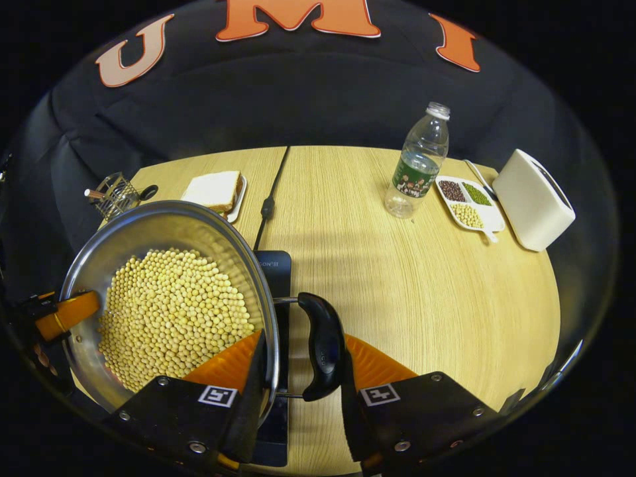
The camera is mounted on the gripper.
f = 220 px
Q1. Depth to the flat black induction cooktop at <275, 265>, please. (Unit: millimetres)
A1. 300 millimetres

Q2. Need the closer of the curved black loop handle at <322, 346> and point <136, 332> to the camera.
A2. the curved black loop handle at <322, 346>

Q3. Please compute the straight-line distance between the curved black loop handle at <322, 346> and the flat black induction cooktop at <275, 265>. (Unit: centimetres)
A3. 20.3 centimetres

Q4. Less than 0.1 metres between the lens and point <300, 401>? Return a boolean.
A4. false

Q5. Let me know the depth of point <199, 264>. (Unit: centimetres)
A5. 18.9 centimetres

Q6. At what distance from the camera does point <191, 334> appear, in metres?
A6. 0.153 metres

